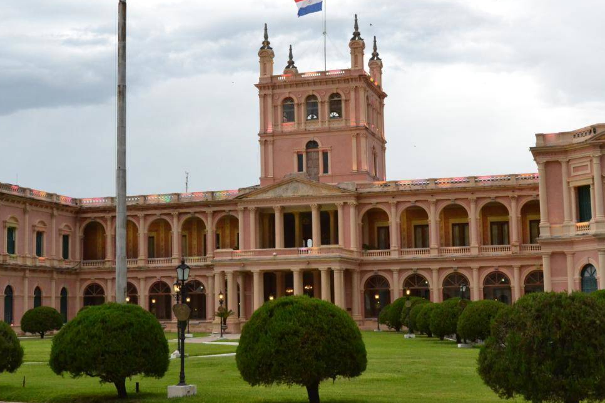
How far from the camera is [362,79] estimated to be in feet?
227

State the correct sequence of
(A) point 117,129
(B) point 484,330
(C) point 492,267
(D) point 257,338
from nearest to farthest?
(D) point 257,338 → (A) point 117,129 → (B) point 484,330 → (C) point 492,267

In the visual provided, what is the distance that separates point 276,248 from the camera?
6469 cm

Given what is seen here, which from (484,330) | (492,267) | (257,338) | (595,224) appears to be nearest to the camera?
(257,338)

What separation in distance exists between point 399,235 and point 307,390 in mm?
47291

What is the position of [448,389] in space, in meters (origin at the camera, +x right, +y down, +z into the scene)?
(3.21, 4.14, 21.18)

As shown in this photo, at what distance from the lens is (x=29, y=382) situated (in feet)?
80.3

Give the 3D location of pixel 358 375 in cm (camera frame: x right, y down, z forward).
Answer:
(102, 316, 1740)

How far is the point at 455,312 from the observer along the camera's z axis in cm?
4137

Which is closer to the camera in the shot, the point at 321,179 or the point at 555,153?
the point at 555,153

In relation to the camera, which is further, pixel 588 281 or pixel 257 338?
pixel 588 281

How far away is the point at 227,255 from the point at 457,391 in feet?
147

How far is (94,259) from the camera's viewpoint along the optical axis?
72425mm

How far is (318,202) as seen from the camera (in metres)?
64.8

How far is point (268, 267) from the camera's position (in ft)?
209

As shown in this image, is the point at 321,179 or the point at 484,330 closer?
the point at 484,330

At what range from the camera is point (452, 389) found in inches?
833

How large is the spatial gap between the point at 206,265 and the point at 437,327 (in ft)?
97.4

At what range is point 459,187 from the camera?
212 feet

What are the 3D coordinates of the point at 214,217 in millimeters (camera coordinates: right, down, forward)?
(-6505, 1176, 69925)

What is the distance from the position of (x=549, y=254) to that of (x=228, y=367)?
29.1 m

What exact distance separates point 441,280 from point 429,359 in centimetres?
3535

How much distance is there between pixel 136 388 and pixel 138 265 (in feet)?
164
